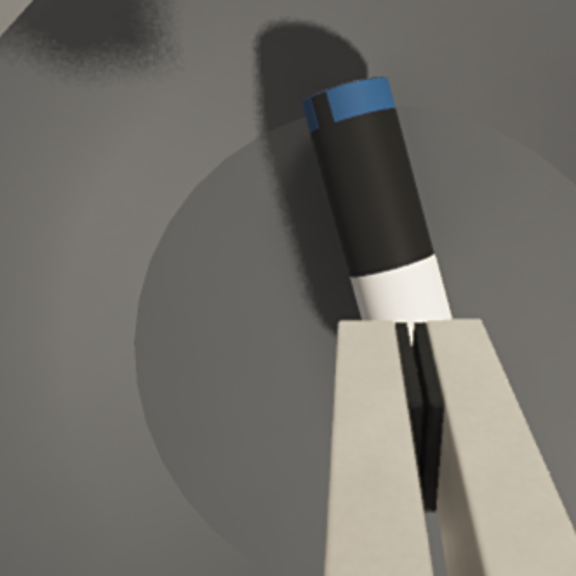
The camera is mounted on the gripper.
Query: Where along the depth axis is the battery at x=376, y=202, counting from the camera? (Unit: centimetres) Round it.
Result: 14cm
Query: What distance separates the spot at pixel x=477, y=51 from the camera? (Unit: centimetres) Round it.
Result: 14cm
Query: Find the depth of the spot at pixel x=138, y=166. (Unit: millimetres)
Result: 163mm
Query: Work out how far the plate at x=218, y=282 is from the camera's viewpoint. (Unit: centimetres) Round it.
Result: 17cm
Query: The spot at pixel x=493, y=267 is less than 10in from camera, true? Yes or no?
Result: Yes
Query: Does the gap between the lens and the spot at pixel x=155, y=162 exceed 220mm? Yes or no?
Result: No
